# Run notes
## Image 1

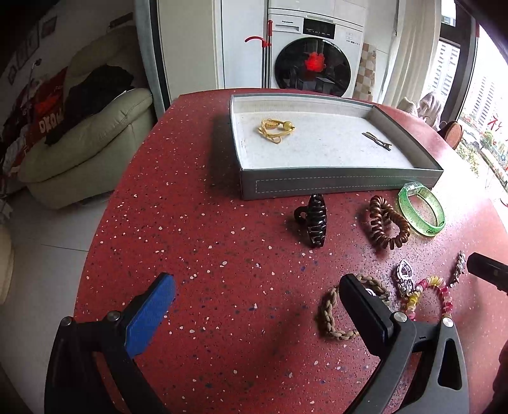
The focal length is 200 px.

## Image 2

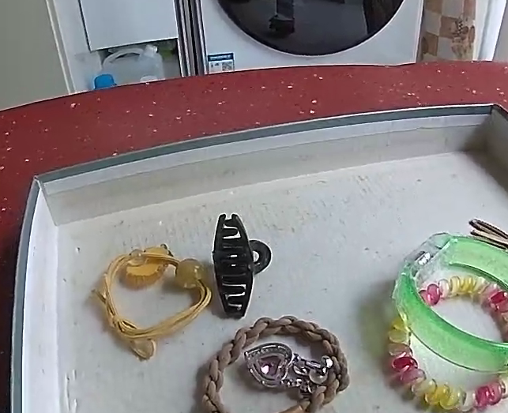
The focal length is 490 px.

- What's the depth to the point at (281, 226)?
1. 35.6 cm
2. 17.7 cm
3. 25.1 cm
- 3.
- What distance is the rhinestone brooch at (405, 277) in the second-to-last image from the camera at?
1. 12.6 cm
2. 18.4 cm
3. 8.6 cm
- 1.
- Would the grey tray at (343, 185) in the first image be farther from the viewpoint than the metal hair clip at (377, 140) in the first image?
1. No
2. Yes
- 1.
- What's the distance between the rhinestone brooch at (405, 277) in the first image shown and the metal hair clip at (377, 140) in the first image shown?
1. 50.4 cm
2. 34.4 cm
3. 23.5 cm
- 3.
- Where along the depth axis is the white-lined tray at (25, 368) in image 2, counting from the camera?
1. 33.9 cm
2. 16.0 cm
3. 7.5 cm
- 2.
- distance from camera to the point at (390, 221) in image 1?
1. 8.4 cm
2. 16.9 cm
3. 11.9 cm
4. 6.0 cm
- 2.
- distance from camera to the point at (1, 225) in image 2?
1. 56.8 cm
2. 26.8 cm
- 2.
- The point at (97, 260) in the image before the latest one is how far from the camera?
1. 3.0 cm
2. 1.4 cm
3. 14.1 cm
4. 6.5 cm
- 3.
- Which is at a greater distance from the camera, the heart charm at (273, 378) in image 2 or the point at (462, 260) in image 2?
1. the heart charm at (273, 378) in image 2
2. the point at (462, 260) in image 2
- 2.
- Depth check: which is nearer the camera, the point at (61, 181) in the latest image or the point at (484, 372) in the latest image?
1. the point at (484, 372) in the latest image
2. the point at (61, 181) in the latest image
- 1.
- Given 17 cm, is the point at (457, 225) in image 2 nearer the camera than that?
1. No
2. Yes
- 1.
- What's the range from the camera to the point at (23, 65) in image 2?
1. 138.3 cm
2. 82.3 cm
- 2.
